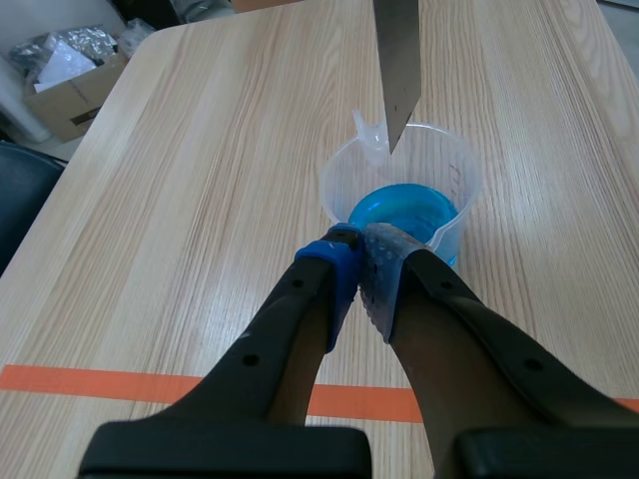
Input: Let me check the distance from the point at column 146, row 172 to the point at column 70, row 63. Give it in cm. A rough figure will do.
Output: around 160 cm
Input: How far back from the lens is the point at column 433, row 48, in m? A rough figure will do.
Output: around 0.42 m
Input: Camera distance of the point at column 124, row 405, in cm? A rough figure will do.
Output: around 28 cm
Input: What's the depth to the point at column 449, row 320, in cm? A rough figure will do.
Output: around 7 cm
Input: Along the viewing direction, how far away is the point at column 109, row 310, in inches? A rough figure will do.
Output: around 13 in
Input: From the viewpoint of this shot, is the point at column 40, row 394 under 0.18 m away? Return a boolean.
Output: false
